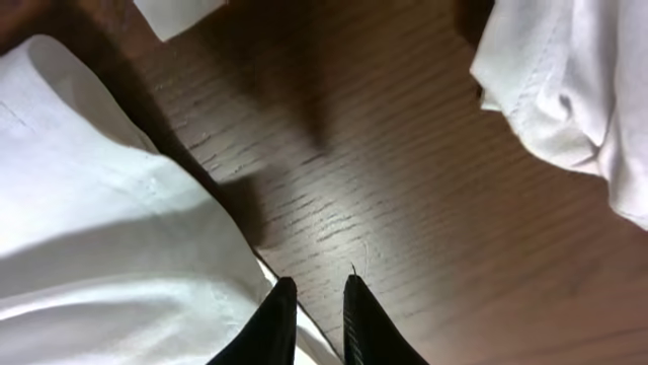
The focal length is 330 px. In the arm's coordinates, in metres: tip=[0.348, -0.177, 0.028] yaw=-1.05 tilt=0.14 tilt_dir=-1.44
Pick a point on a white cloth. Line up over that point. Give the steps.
White cloth: at (559, 69)
Where the gripper would land: (308, 222)
Gap right in the picture ≈ 0.069 m
Gap up in the picture ≈ 0.062 m
Picture right, in the arm's axes = (cos(yaw), sin(yaw)) = (cos(-1.05), sin(-1.05)) = (0.498, -0.867)
Picture up, in the arm's axes = (-sin(yaw), cos(yaw)) = (0.867, 0.498)
Move = gap right * picture right + gap up * picture up = 0.069 * (0.498, -0.867) + 0.062 * (0.867, 0.498) = (0.088, -0.029) m
Goal = tip + move = (0.348, -0.177) + (0.088, -0.029) = (0.436, -0.206) m
Distance to move = sqrt(0.088^2 + (-0.029)^2) = 0.093 m
Lined up already (within 0.02 m)? 0.093 >= 0.02, so no
